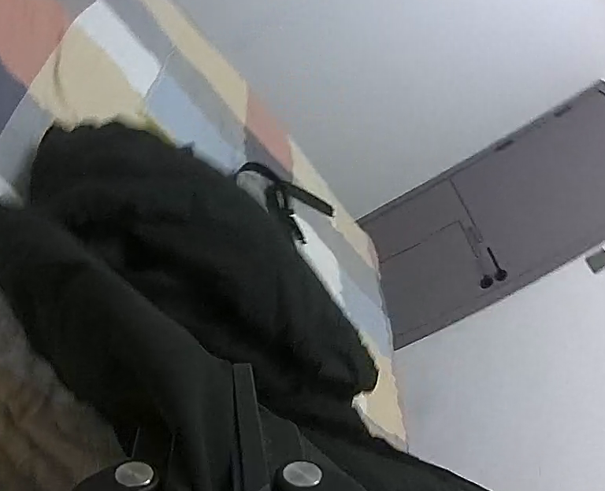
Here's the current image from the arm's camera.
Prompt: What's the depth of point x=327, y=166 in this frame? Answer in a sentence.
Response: I'd say 249 centimetres.

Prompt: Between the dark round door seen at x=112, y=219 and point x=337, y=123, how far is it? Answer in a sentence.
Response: I can't see the dark round door here.

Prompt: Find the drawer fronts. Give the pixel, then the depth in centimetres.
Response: This photo doesn't show any drawer fronts.

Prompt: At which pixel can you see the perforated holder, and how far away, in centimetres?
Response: I don't see a perforated holder.

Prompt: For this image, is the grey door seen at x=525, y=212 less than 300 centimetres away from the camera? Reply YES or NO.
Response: YES

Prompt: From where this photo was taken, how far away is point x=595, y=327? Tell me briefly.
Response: Around 148 centimetres.

